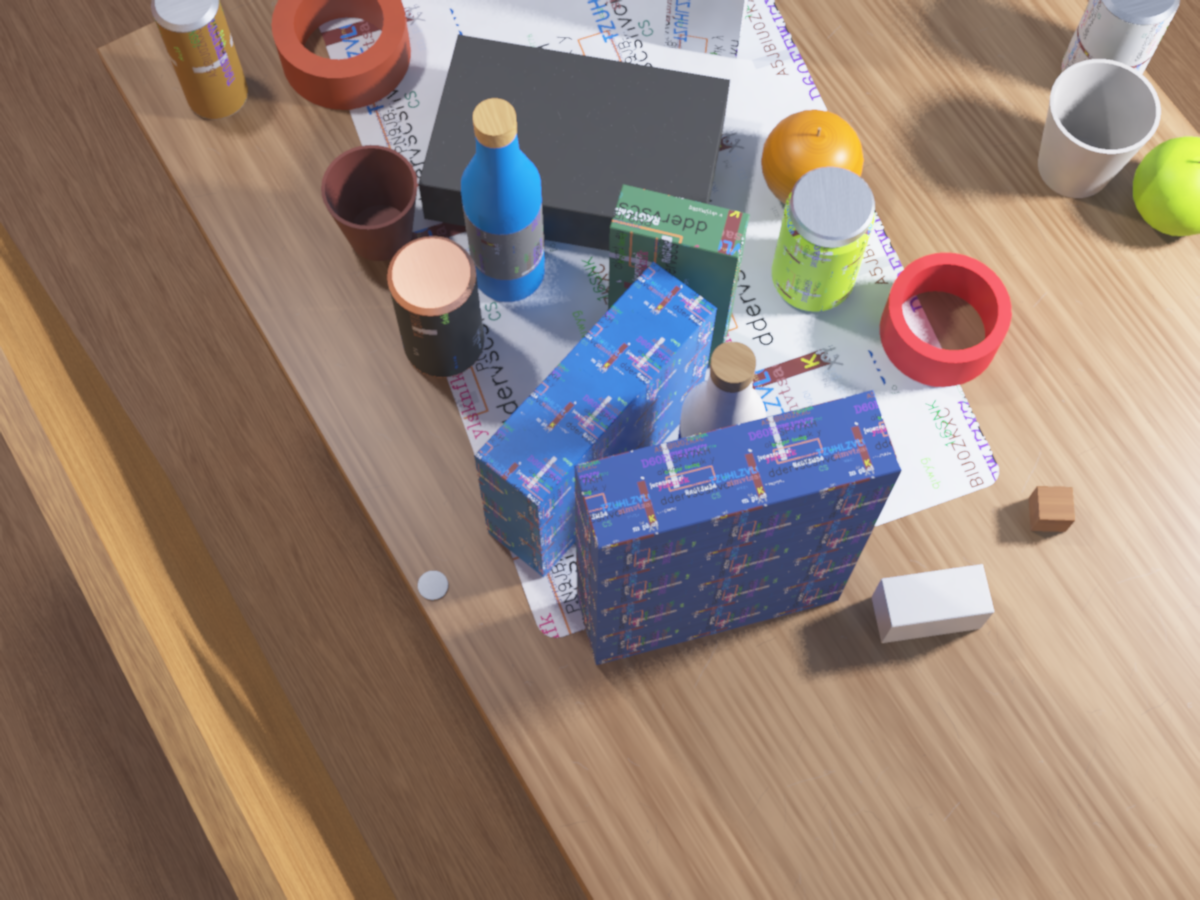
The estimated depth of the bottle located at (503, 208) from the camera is 4 ft.
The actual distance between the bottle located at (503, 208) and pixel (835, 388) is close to 1 ft.
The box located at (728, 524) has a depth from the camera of 3 ft.
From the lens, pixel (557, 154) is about 5 ft away.
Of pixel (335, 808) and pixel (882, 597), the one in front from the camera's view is pixel (882, 597).
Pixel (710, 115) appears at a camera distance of 5 ft.
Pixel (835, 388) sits 4 ft from the camera.
